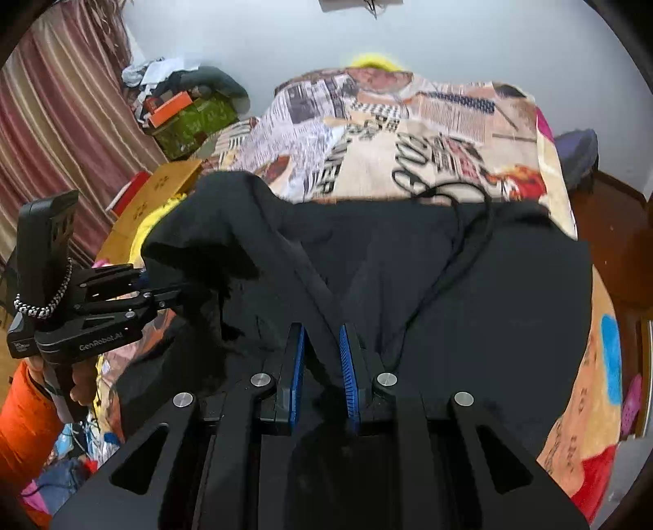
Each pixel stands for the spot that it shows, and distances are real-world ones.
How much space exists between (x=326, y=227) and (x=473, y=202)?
16.5cm

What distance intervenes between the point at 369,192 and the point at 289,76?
1403 millimetres

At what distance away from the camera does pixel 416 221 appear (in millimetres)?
226

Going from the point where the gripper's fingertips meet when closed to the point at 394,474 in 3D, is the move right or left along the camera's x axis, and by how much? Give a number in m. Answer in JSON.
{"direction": "right", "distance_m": 0.017}

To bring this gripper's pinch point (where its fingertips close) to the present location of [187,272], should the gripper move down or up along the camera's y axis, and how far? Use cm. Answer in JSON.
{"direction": "up", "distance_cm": 3.4}

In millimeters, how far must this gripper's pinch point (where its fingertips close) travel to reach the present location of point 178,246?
124

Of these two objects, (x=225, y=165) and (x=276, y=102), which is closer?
(x=276, y=102)

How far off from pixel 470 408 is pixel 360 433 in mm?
35

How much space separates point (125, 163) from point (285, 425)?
1938 mm

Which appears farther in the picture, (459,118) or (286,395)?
(459,118)

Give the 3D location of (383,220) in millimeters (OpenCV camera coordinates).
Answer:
(65, -49, 247)

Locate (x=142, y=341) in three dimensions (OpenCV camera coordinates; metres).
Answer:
(-0.345, 0.141, 0.388)

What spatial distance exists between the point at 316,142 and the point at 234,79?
4.617ft

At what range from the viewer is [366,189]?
303mm

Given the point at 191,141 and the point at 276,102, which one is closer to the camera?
the point at 276,102

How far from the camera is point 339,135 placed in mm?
414

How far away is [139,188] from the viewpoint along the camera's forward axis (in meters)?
0.942

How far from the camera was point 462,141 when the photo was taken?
0.421m

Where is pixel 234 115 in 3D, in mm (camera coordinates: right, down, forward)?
(-604, -1092, 1475)

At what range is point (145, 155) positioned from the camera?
1.326 metres

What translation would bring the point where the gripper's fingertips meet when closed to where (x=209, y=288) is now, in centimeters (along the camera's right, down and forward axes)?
(-9.3, -2.1, 6.6)

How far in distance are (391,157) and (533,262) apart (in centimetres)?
22.2

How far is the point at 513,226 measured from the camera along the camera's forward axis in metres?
0.185

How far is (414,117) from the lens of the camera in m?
0.451

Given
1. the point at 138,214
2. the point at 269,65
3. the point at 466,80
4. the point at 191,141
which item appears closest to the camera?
the point at 138,214

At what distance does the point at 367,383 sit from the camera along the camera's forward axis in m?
0.076

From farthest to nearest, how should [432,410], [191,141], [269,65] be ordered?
[191,141] → [269,65] → [432,410]
